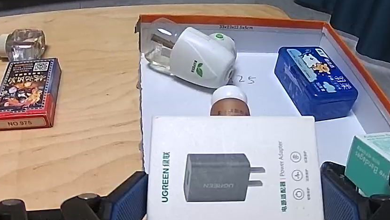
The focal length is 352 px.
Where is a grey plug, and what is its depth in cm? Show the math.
Pixel: (235, 177)
Endpoints: (184, 177), (249, 177)
Span in the image = 249 − 184 = 65 px
True span ≈ 2.7 cm
Depth = focal length × true span / span in the image = 352 × 2.7 / 65 = 14.6 cm
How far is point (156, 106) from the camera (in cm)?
32.7
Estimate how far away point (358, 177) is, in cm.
21.4
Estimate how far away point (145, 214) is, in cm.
13.3
